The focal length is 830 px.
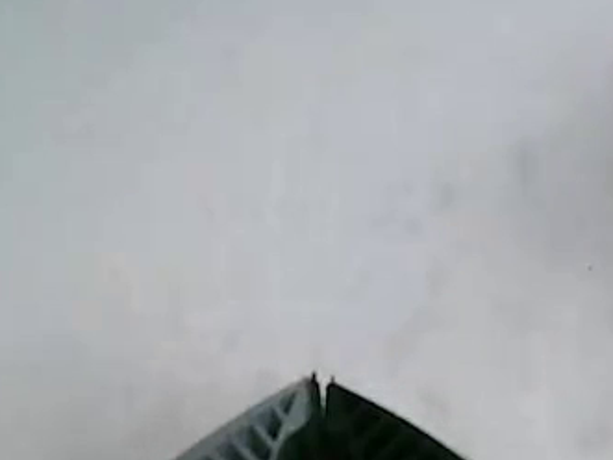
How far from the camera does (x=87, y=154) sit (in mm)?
295

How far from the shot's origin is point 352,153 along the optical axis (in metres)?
0.26

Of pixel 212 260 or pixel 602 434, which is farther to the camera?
pixel 212 260

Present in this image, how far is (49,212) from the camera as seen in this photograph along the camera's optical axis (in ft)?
0.94

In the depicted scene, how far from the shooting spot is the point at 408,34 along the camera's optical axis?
10.96 inches

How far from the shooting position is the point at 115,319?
251 mm

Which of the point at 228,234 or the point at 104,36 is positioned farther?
the point at 104,36

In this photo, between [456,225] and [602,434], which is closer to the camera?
[602,434]

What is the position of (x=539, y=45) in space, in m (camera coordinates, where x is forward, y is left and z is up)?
(0.257, -0.073, 0.058)

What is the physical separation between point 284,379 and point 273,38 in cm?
13.2

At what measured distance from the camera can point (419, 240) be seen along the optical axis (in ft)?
0.76

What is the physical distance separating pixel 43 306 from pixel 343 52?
0.13m

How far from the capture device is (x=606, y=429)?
187 mm

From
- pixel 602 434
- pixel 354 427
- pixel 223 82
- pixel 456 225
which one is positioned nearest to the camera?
pixel 354 427

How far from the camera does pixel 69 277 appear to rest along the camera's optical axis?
10.50 inches

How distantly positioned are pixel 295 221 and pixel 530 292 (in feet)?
0.24

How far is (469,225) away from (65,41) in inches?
7.42

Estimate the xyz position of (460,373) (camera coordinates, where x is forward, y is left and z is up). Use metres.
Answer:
(0.207, -0.038, -0.036)

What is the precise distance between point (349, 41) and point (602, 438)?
0.520ft

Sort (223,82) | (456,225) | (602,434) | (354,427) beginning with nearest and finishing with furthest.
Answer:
(354,427), (602,434), (456,225), (223,82)

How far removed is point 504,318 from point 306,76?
4.53 inches

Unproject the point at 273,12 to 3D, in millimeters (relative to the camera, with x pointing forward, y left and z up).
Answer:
(307, 12, 79)

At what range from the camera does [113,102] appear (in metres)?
0.31
